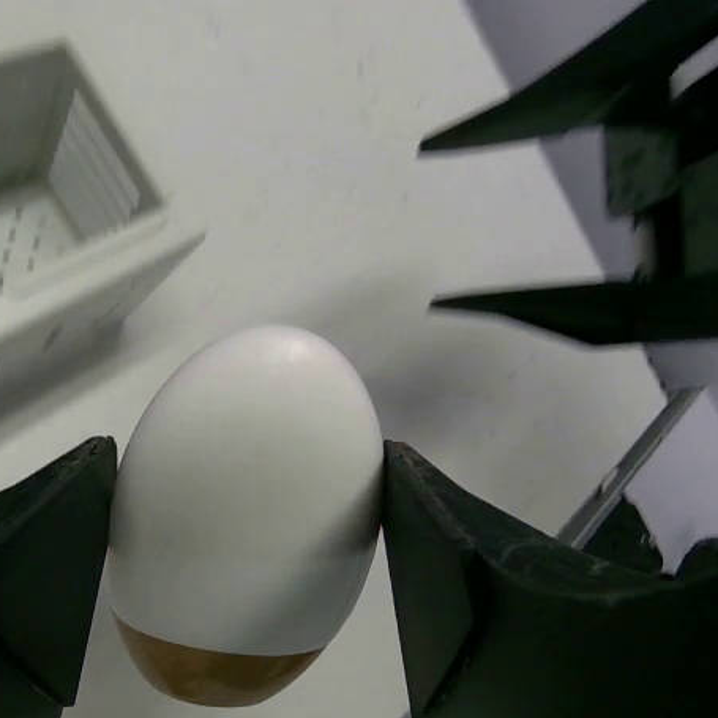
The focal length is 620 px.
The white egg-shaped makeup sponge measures 2.3 inches across.
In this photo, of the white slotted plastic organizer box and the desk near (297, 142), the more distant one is the desk.
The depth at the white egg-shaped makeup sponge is 5.0 inches.
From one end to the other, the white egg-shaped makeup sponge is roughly 3.5 inches.
